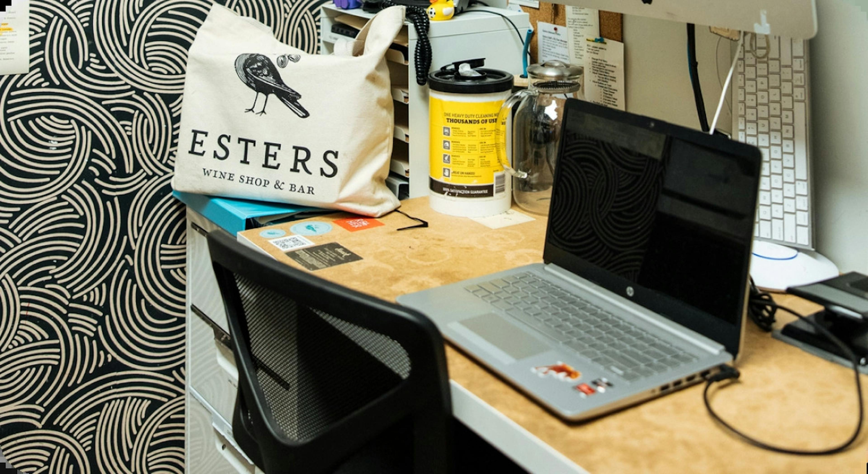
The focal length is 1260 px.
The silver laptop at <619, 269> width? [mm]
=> 271 millimeters
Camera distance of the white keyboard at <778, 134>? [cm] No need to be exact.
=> 166 centimeters
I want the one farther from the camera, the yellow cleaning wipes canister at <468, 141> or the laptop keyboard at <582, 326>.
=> the yellow cleaning wipes canister
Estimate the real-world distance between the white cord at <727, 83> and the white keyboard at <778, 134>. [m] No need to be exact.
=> 0.12 meters
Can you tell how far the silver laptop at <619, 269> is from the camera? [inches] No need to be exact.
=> 61 inches
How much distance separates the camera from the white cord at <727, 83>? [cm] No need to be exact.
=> 159 centimeters
